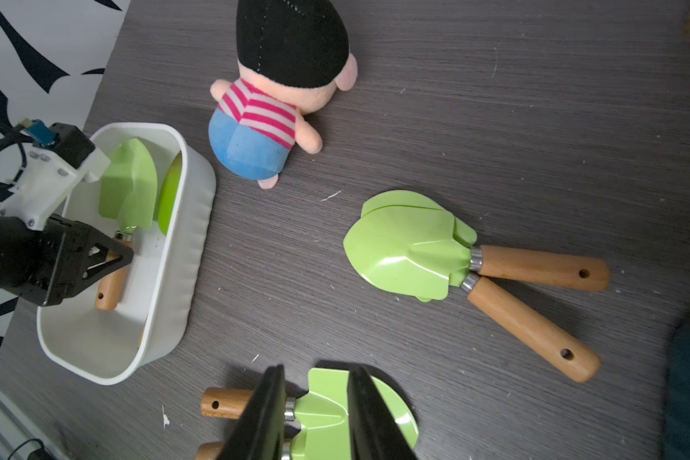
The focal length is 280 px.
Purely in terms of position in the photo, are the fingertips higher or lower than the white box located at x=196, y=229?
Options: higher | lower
lower

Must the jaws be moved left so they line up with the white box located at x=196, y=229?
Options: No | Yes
Yes

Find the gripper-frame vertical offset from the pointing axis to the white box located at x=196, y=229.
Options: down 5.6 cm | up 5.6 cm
down 5.6 cm

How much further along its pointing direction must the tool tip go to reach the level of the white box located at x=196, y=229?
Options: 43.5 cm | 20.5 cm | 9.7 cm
20.5 cm

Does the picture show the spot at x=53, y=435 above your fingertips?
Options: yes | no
no

